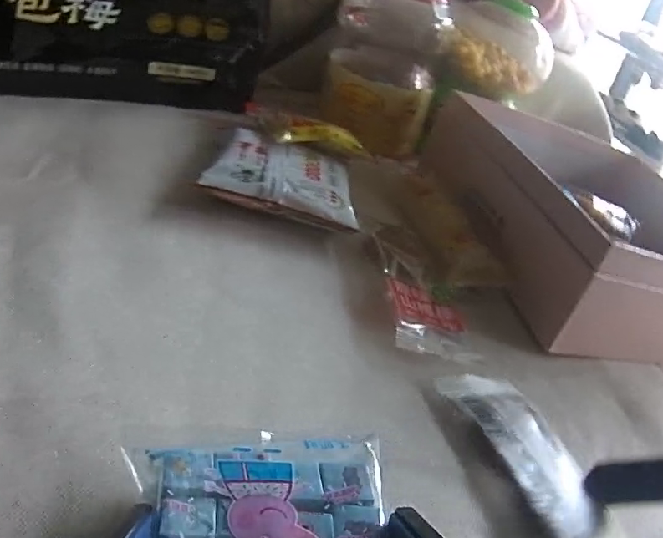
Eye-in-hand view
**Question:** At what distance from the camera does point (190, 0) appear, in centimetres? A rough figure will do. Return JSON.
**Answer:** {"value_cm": 41}

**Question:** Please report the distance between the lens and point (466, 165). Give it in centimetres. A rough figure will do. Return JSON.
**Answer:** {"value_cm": 40}

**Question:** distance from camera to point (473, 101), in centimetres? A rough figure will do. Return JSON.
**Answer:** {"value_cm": 43}

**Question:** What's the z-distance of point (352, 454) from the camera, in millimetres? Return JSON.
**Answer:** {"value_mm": 160}

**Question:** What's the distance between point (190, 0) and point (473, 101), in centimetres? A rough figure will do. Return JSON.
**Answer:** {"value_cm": 21}

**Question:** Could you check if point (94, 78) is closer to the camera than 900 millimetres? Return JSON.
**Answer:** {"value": true}

